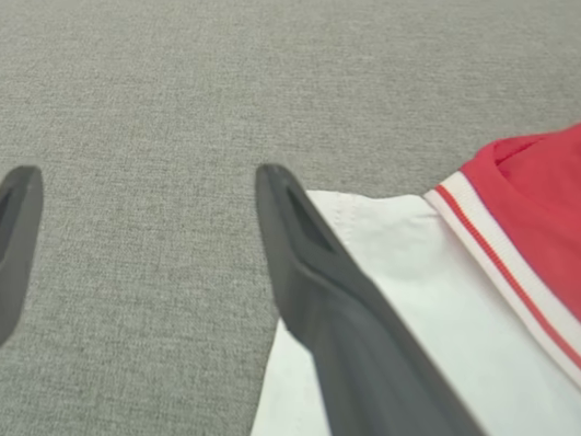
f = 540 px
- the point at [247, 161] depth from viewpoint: 9.4 inches.
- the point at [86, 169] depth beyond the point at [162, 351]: 1.9 inches.
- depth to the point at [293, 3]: 14.3 inches.
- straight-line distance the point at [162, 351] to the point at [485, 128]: 7.0 inches.
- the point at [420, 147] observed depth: 10.1 inches.
